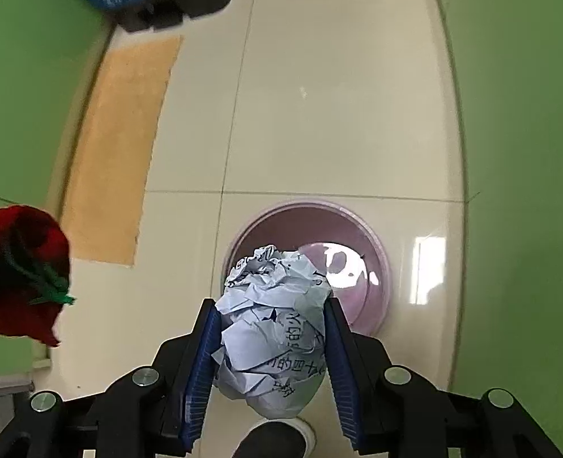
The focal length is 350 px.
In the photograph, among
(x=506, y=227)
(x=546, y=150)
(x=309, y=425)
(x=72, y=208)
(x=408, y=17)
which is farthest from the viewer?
(x=72, y=208)

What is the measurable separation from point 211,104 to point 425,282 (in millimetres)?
574

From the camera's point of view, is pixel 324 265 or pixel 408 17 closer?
pixel 324 265

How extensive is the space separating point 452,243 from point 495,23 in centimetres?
37.7

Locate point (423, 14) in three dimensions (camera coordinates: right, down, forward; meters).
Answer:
(0.334, -0.497, 0.647)

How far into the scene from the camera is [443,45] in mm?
625

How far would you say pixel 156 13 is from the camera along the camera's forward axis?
0.80 meters

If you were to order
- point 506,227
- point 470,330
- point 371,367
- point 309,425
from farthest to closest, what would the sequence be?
point 309,425, point 470,330, point 506,227, point 371,367

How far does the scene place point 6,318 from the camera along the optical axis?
0.11 meters

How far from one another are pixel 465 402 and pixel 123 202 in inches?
31.17

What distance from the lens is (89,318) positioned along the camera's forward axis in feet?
2.35

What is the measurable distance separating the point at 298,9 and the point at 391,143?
420 millimetres

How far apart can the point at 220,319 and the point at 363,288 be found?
18.18 inches

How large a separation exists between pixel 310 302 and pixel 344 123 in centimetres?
59.8

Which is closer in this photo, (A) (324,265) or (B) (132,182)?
(A) (324,265)

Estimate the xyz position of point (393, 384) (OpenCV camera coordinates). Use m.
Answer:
(0.026, 0.036, 0.071)

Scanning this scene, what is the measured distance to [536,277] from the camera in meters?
0.26

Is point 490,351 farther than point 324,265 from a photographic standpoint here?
No

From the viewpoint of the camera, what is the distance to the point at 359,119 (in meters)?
0.64

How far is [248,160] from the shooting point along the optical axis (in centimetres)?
68.2

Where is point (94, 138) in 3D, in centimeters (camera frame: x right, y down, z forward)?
(-49.2, -23.9, 79.9)

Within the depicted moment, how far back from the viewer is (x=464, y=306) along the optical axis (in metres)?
0.51

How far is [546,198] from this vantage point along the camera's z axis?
0.25 metres
